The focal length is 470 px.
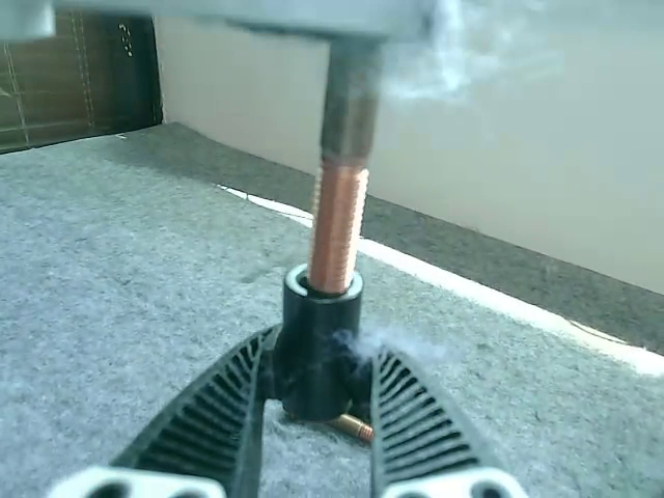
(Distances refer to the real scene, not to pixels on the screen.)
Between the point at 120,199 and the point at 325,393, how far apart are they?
460mm

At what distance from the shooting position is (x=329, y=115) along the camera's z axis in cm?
8.5

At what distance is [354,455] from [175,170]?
447 mm

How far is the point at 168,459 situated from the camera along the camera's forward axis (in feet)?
0.262

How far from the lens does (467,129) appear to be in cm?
46.9

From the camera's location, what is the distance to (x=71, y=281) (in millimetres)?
366

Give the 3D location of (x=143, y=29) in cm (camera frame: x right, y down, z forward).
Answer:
(-29.4, -32.4, 69.0)

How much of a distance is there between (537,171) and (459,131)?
8.7 centimetres

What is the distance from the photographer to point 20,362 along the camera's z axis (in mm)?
288

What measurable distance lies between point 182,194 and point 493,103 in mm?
341

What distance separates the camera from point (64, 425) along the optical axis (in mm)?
251

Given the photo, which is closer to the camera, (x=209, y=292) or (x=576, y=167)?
(x=209, y=292)

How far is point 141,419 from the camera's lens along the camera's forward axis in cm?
25.9

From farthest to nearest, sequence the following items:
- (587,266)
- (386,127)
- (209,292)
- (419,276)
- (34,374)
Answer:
1. (386,127)
2. (587,266)
3. (419,276)
4. (209,292)
5. (34,374)

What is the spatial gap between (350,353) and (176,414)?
0.039m

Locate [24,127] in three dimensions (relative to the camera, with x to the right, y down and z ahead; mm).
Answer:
(-437, -168, 640)

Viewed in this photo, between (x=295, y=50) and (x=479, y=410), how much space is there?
0.457 meters

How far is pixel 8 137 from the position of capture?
630 mm

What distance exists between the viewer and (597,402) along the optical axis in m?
0.298

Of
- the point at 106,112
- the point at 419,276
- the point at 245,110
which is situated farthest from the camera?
the point at 106,112

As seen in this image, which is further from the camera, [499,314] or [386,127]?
[386,127]

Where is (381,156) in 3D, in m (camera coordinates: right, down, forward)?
(0.043, -0.109, 0.541)

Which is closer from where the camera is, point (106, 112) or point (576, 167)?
point (576, 167)
